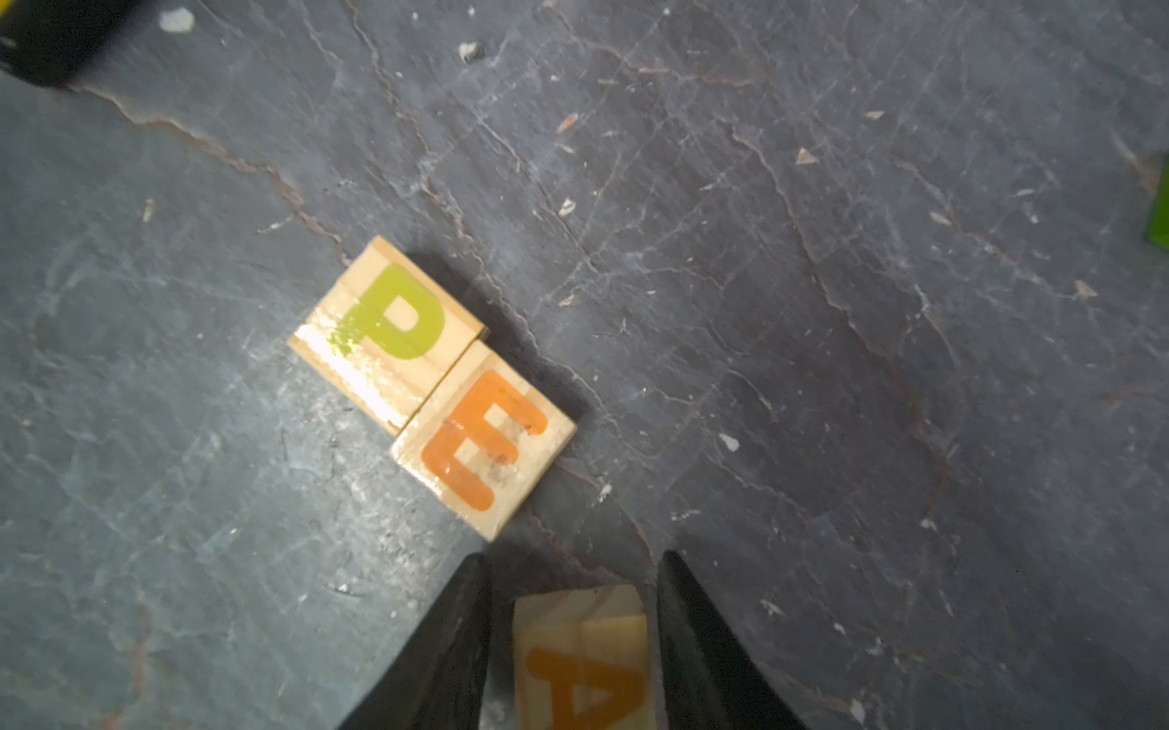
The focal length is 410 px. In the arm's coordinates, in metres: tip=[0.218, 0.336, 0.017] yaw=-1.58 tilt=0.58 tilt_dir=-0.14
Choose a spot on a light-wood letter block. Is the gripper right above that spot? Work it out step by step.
Light-wood letter block: at (578, 632)
Where the gripper would land: (577, 586)
Gap right in the image ≈ -0.001 m
Gap up in the image ≈ -0.005 m
Image right, in the arm's axes = (cos(yaw), sin(yaw)) = (cos(-1.58), sin(-1.58)) = (-0.009, -1.000)
Image up, in the arm's axes = (-sin(yaw), cos(yaw)) = (1.000, -0.009)
Move = gap right * image right + gap up * image up = -0.001 * (-0.009, -1.000) + (-0.005) * (1.000, -0.009) = (-0.005, 0.001) m
Target = tip + move = (0.218, 0.336) + (-0.005, 0.001) = (0.213, 0.337) m
Length of the move = sqrt((-0.005)^2 + 0.001^2) = 0.005 m
Lined up (within 0.02 m)? 0.005 < 0.02, so yes
